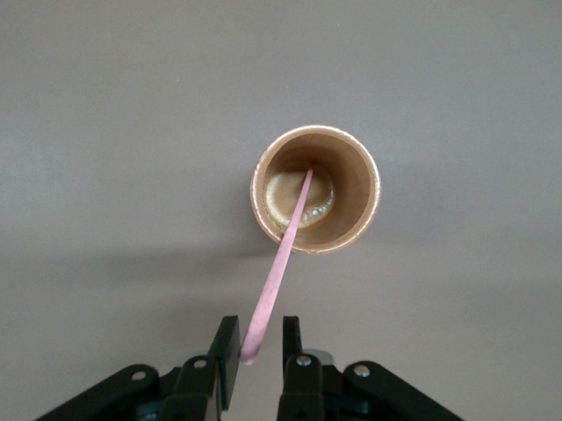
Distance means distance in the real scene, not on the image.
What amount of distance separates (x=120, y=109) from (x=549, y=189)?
426 millimetres

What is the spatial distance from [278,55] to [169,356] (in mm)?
311

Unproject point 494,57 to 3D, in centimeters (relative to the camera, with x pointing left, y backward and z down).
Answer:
(-20.7, -32.8, -15.1)

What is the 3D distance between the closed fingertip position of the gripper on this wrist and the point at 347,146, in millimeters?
125

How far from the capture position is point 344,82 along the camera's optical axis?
0.325m

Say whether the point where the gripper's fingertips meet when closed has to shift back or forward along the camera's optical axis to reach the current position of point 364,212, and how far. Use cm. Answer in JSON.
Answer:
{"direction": "forward", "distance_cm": 5.4}

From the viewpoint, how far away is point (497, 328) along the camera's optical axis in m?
0.340

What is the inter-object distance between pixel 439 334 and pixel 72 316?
1.191 ft

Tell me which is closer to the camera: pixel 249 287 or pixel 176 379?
pixel 176 379

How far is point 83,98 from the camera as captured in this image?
1.047 feet

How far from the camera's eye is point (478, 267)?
0.337 meters

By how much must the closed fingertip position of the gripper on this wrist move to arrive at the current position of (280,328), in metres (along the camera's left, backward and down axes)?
(-0.008, -0.170, 0.055)

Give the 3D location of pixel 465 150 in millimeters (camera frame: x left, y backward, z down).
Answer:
(-179, -331, -60)

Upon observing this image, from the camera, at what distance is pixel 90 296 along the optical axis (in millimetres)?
328

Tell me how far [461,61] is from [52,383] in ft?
1.671

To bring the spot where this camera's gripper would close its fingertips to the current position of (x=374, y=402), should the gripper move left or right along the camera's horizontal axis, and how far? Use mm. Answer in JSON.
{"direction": "right", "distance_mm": 37}

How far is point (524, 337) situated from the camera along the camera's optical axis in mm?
341

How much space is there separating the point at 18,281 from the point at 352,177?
329mm

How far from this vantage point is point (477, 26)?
0.327m

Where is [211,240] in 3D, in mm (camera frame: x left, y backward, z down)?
(69, -329, 28)

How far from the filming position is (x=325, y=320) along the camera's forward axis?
335mm

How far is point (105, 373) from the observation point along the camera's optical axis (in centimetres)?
33.1

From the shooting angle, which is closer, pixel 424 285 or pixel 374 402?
pixel 374 402

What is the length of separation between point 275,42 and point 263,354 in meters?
0.303

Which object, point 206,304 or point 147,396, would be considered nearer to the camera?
point 147,396
